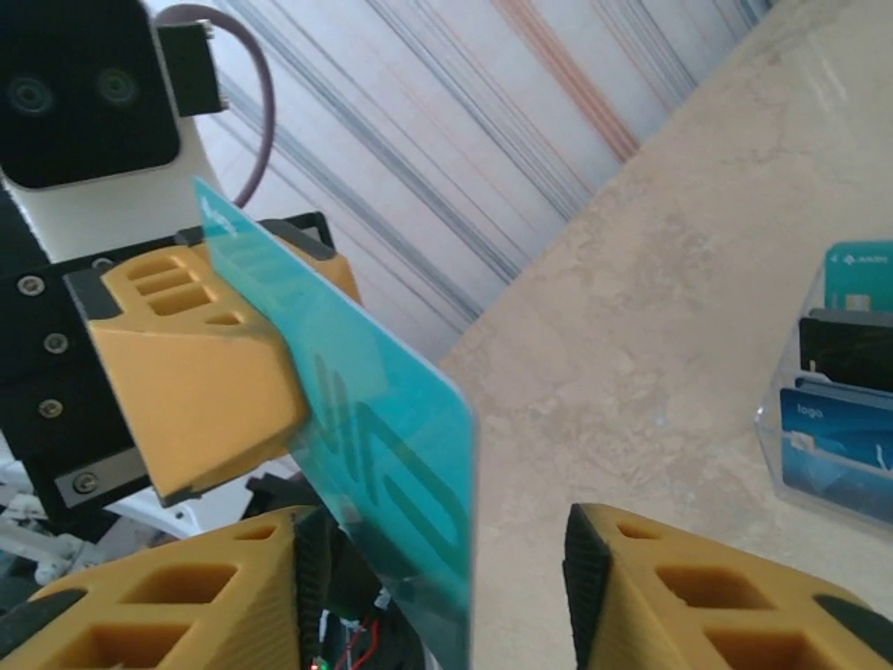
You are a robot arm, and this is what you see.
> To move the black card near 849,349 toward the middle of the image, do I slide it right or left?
left
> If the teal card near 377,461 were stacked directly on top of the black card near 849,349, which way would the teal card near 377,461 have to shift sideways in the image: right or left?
right
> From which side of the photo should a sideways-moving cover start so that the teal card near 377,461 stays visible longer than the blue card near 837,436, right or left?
right
